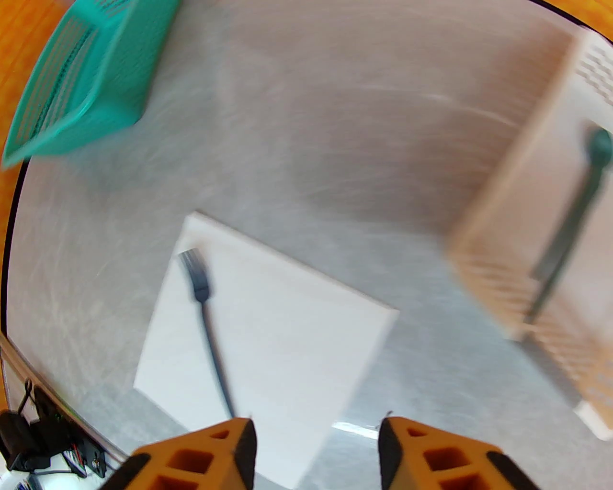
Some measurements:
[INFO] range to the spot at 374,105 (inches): 9.9
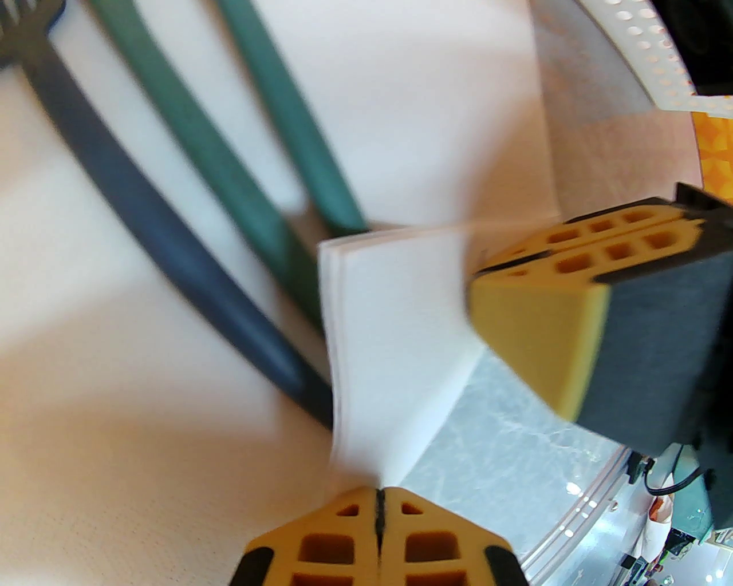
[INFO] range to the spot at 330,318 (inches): 3.0
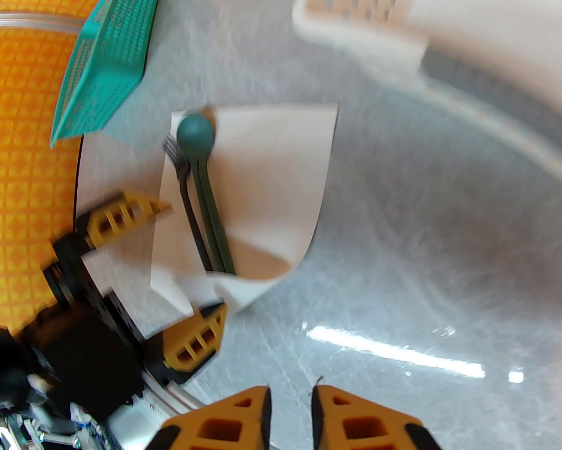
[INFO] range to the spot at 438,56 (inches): 5.2
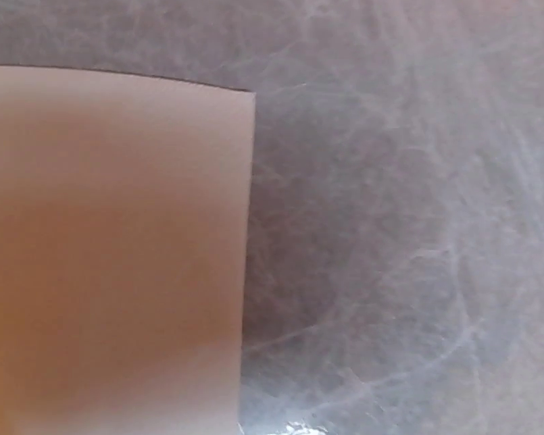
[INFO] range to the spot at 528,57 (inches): 7.9
